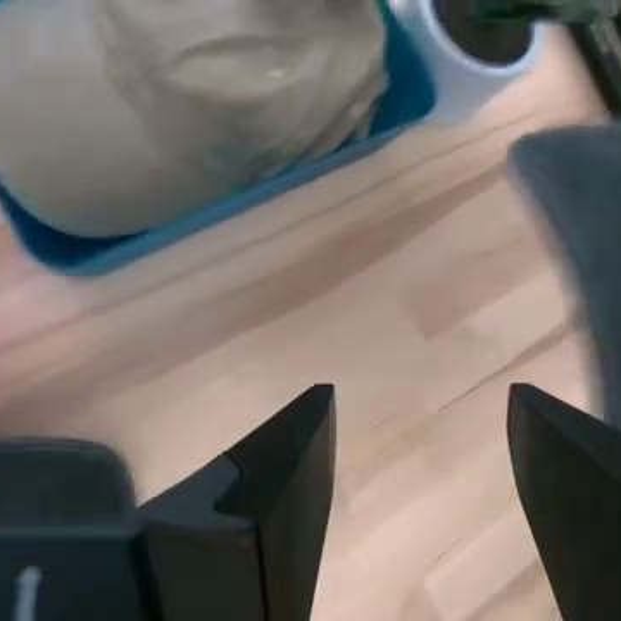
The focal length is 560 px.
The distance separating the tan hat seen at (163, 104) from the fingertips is 260 millimeters.
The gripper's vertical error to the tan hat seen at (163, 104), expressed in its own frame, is 61 millimeters up.
